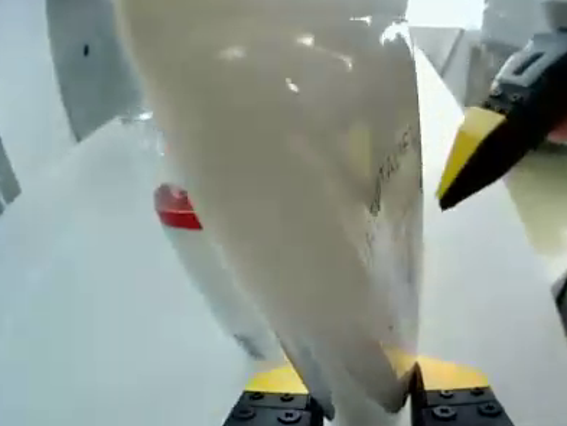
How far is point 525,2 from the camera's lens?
115.8cm

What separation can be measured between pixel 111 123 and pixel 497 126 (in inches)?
44.85

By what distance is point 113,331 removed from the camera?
22.9cm

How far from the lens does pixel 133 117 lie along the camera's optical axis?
90.3cm

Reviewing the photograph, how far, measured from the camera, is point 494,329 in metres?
0.160

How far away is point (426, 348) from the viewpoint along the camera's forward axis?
6.54 inches

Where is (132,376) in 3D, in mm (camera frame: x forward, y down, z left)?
(191, 119, 125)

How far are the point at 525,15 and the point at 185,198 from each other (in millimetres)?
2297

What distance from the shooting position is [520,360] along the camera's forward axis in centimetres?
13.6

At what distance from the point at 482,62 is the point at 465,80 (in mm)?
180

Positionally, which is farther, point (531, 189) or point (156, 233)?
point (531, 189)

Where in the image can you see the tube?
(297, 165)

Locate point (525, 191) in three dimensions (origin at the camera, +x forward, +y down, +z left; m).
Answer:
(1.342, -0.149, -1.361)

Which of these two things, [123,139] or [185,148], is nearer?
[185,148]

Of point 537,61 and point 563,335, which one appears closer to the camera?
point 537,61

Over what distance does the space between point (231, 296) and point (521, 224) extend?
27.0cm

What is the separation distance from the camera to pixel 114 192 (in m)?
0.452

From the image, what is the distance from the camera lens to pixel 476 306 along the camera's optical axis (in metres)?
0.179
